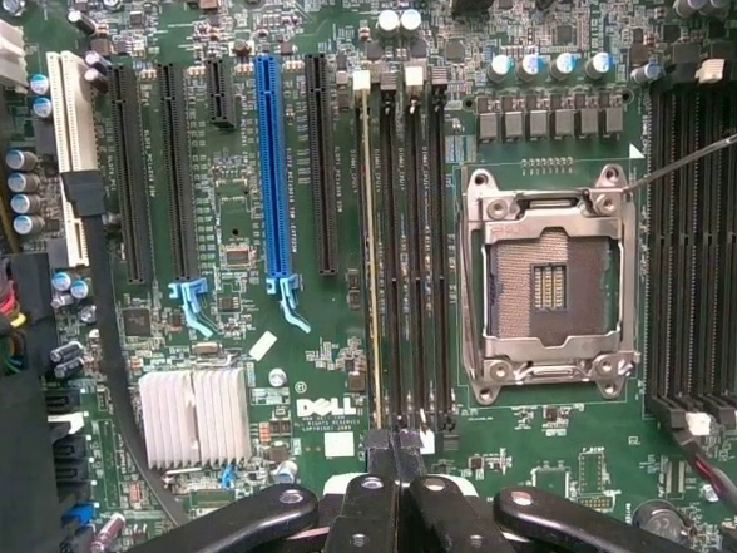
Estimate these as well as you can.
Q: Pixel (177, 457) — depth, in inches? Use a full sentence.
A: The camera is separated from pixel (177, 457) by 8 in.
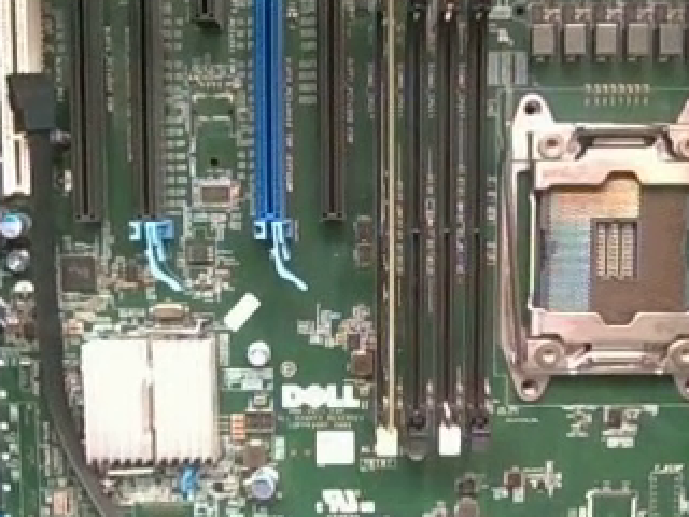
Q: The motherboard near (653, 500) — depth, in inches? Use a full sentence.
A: The camera is separated from the motherboard near (653, 500) by 12 in.
